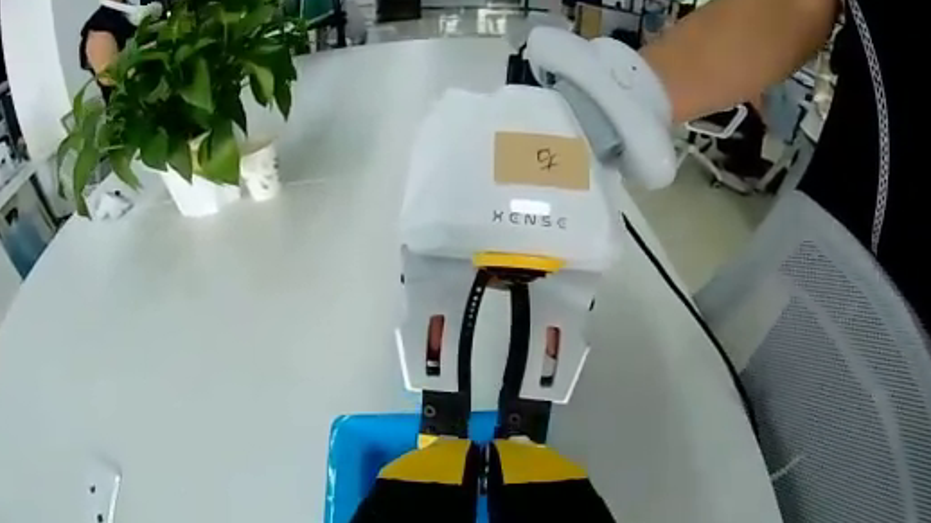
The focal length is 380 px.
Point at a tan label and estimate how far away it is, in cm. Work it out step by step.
Location: (527, 159)
Opposite edges: (495, 157), (588, 164)
Size in pixels = sqrt((588 - 495)**2 + (164 - 157)**2) = 93 px
Physical size ~ 2.5 cm
Distance = focal length * physical size / size in pixels = 380 * 2.5 / 93 = 10.2 cm
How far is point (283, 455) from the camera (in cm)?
23.6
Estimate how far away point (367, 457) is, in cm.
23.7
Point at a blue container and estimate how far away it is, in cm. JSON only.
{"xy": [367, 443], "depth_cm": 23.3}
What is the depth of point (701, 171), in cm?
208.9
